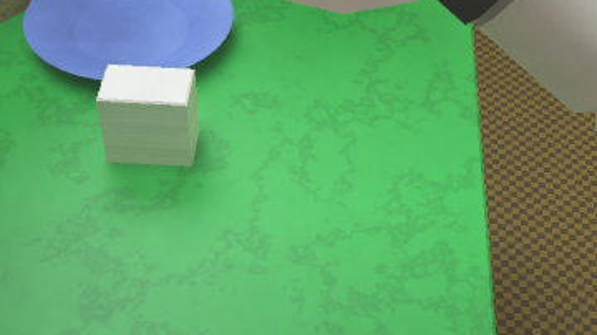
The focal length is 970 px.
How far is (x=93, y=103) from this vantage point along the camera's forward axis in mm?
653

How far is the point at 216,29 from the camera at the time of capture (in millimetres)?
691

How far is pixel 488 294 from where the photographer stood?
0.544m

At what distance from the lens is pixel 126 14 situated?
718 mm

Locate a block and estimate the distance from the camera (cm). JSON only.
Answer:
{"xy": [148, 115], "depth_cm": 58.3}

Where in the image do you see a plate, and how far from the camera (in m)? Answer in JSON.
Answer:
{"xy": [128, 17], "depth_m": 0.715}
